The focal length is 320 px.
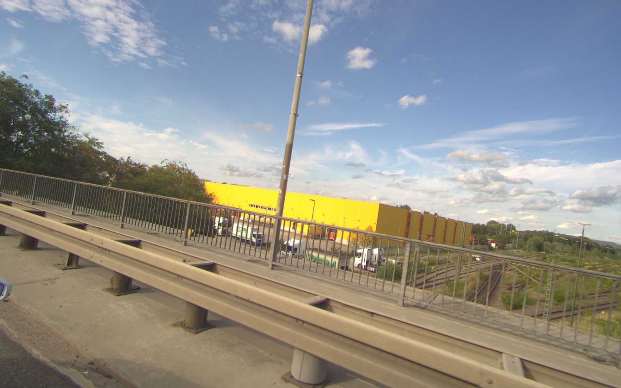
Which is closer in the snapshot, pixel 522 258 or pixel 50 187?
pixel 522 258

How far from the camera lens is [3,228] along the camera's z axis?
584 cm

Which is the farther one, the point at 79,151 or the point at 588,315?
the point at 588,315

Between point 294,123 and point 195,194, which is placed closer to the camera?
point 294,123

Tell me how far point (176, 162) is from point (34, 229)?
42543mm

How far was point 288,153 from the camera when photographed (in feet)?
21.0

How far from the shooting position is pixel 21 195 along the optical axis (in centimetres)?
1107

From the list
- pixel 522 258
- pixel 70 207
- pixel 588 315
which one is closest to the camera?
pixel 522 258

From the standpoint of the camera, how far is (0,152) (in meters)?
23.1

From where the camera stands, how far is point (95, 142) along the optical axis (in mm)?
41179

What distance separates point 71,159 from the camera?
3055 cm

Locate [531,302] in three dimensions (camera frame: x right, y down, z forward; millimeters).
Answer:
(35351, 15484, 51440)

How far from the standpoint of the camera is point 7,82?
953 inches

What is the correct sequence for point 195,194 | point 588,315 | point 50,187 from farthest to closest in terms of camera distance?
1. point 588,315
2. point 195,194
3. point 50,187

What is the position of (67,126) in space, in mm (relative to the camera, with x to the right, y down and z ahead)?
(-20625, -6190, 26967)

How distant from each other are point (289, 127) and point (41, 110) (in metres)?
30.4

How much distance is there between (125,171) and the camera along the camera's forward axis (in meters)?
39.2

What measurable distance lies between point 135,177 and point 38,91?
429 inches

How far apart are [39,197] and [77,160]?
19.7 m

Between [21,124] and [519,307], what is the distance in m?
61.2

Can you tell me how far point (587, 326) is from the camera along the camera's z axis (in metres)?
38.8

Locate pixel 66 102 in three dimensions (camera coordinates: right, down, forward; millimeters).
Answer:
(-21953, -8601, 28512)

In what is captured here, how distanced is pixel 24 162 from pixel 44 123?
11.8 ft
